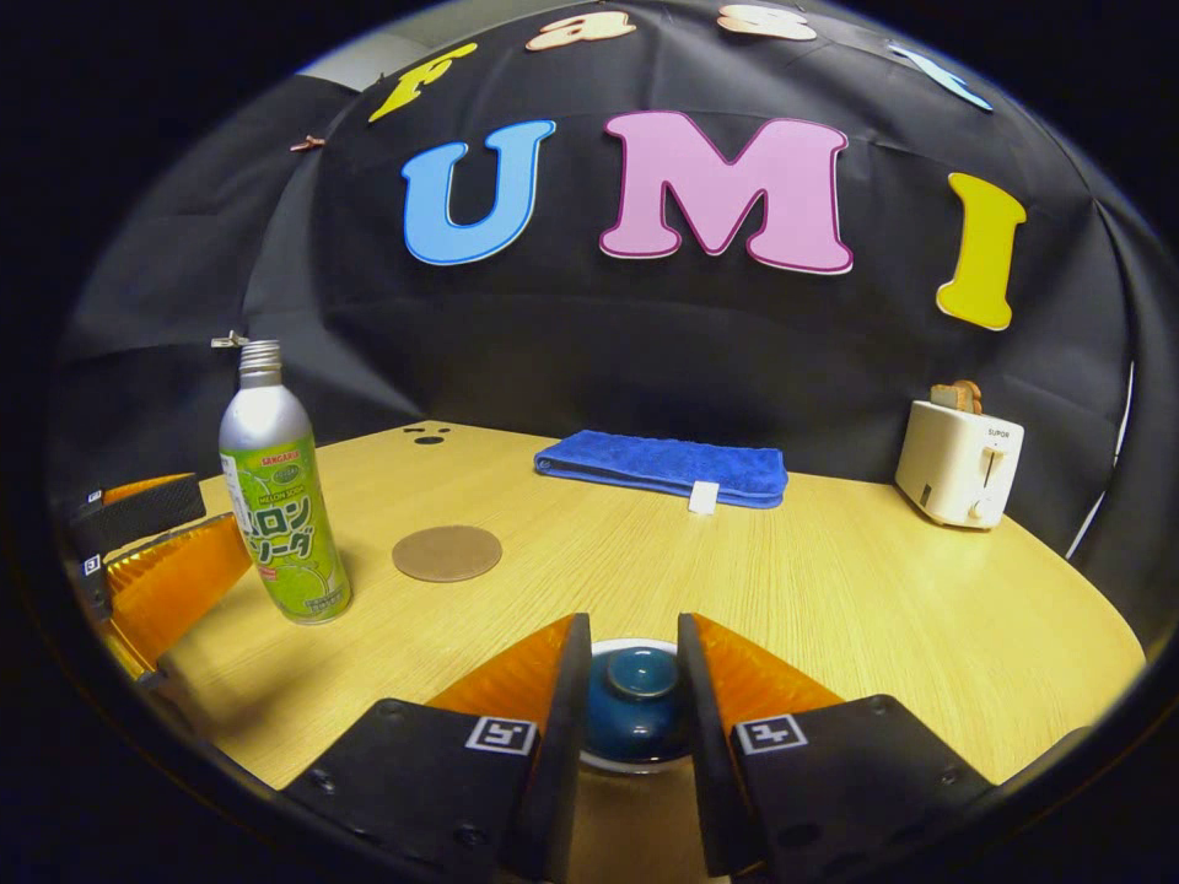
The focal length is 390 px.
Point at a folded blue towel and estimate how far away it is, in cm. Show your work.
Pixel: (661, 469)
Edges: (534, 461), (786, 486)
Size in pixels = √((786 − 534)² + (486 − 461)²) = 253 px
Physical size ≈ 37.6 cm
Distance = focal length × physical size / size in pixels = 390 × 37.6 / 253 = 58.0 cm
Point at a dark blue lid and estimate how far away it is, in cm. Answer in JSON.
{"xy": [639, 694], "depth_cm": 10.6}
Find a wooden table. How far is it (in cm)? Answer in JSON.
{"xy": [888, 589], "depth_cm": 27.9}
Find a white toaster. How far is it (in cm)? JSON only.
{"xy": [959, 464], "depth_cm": 38.0}
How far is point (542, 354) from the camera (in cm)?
68.3
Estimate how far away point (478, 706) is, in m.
0.07
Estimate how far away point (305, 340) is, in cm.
72.5
